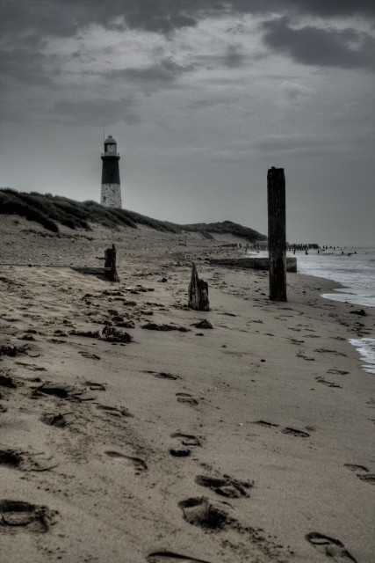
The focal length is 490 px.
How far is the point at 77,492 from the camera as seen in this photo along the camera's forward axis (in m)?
1.86

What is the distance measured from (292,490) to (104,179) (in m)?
52.8

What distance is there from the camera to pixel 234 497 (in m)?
2.01

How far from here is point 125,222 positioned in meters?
32.9

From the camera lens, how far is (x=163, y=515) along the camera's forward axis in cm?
180

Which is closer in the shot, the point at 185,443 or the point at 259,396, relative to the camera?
the point at 185,443

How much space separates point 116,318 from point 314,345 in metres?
2.26

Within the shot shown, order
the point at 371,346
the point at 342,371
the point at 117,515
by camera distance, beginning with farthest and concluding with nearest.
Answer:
the point at 371,346
the point at 342,371
the point at 117,515

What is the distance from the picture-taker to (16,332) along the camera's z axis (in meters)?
4.20

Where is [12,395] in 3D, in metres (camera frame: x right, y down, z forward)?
(-0.97, 0.63, 2.71)

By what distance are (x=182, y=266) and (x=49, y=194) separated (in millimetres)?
17010

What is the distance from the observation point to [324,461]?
2455mm

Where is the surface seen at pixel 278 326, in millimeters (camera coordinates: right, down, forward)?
(1227, 608, 6539)

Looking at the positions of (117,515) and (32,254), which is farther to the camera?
(32,254)

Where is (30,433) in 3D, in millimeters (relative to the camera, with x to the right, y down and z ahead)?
(-744, 717, 2305)

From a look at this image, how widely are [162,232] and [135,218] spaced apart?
251cm

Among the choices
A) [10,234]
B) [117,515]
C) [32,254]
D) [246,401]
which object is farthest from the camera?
[10,234]

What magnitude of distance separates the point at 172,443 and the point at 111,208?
33.5 m

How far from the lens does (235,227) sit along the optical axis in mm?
75500

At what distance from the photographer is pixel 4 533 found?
1.59 m

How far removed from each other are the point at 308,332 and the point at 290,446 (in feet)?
12.3

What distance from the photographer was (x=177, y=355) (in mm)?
4348

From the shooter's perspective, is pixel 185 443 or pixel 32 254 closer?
pixel 185 443
